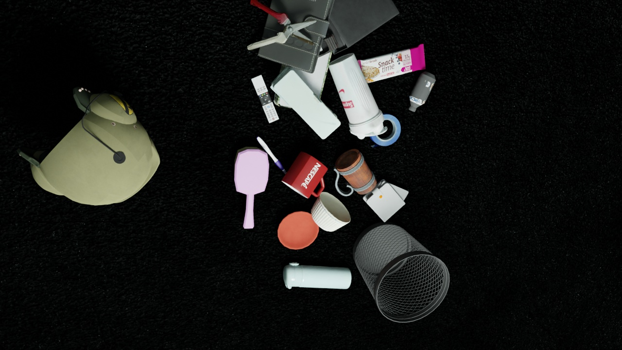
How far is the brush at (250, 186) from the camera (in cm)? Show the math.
Edge pixels: (251, 147), (251, 228)
Actual span across the line of sight ≈ 22.1 cm
Span in pixels = 228 - 147 = 81 px
Focal length ≈ 450 px
Distance from the camera = focal length * actual span / span in pixels = 450 * 22.1 / 81 = 122.8 cm
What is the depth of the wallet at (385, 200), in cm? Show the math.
Edge pixels: (379, 217), (407, 191)
Actual span across the line of sight ≈ 11.7 cm
Span in pixels = sqrt((407 - 379)^2 + (217 - 191)^2) = 38 px
Distance from the camera = focal length * actual span / span in pixels = 450 * 11.7 / 38 = 138.6 cm
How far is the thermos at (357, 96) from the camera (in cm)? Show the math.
Edge pixels: (343, 55), (371, 136)
Actual span across the line of sight ≈ 22.4 cm
Span in pixels = sqrt((371 - 343)^2 + (136 - 55)^2) = 86 px
Distance from the camera = focal length * actual span / span in pixels = 450 * 22.4 / 86 = 117.2 cm
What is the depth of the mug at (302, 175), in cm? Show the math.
Edge pixels: (290, 166), (323, 189)
Actual span across the line of sight ≈ 11.0 cm
Span in pixels = sqrt((323 - 290)^2 + (189 - 166)^2) = 40 px
Distance from the camera = focal length * actual span / span in pixels = 450 * 11.0 / 40 = 123.8 cm
